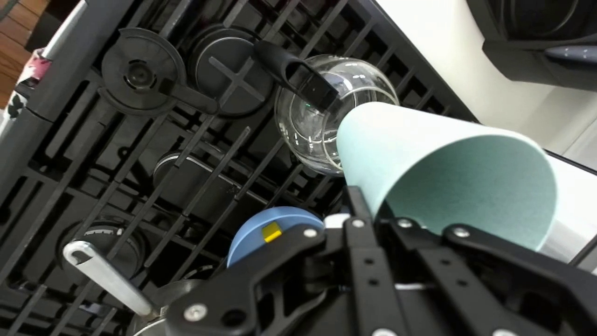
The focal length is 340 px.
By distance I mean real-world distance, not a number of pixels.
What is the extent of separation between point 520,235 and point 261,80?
38.4 cm

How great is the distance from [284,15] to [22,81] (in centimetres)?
38.1

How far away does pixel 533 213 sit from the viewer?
0.530 feet

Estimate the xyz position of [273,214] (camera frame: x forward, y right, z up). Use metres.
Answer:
(0.484, -0.039, -0.063)

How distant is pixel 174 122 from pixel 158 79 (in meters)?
0.066

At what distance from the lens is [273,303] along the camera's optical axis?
4.04 inches

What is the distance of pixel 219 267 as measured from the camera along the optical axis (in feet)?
1.831

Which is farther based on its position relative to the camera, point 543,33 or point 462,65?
point 462,65

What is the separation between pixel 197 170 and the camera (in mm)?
520

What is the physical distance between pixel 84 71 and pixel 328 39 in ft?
1.025

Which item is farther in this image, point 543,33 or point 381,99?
point 543,33

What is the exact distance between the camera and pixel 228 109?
1.610 feet

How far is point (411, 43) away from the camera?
0.535 metres

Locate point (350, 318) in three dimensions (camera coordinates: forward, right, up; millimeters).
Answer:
(85, 12, -37)

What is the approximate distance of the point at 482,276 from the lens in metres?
0.112

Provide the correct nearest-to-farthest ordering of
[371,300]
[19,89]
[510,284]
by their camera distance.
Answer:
[371,300]
[510,284]
[19,89]

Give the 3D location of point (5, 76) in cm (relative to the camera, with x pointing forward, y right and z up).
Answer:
(117.9, -101.6, 32.1)

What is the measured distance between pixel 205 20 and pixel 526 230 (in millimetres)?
438

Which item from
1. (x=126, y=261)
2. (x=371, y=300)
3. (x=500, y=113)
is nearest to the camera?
(x=371, y=300)

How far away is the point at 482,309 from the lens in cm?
7.7

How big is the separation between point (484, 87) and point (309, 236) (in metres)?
0.614

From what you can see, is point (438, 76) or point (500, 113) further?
point (500, 113)

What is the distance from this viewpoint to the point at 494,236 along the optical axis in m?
0.119
